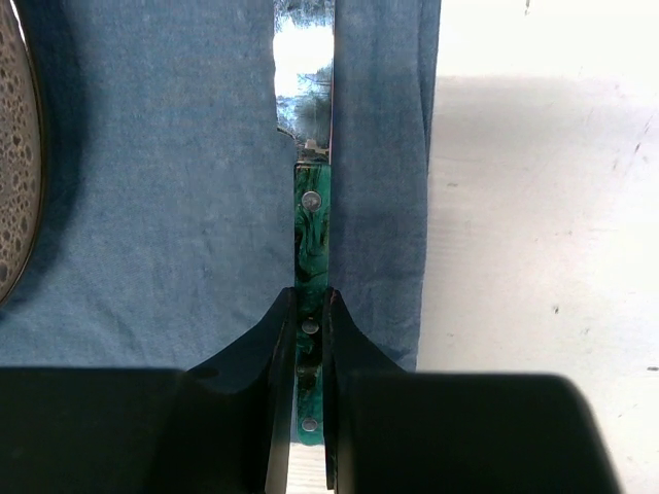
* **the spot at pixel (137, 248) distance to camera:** 16.0 cm.
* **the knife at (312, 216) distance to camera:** 13.1 cm.
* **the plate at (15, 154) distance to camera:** 13.5 cm.
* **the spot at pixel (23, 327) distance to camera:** 17.9 cm.
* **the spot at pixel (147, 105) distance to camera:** 13.9 cm.
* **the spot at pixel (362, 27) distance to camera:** 12.4 cm.
